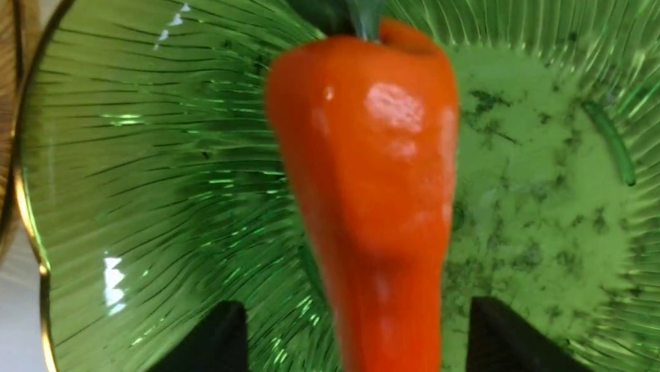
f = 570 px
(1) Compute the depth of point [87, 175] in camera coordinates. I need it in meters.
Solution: 0.172 m
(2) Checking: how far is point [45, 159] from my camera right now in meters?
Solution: 0.166 m
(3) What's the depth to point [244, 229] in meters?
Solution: 0.194 m
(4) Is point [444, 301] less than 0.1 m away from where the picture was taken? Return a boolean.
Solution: false
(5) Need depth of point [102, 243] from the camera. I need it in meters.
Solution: 0.181 m
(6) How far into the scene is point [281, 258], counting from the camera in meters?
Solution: 0.194 m
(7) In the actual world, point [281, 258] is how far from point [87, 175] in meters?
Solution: 0.066 m
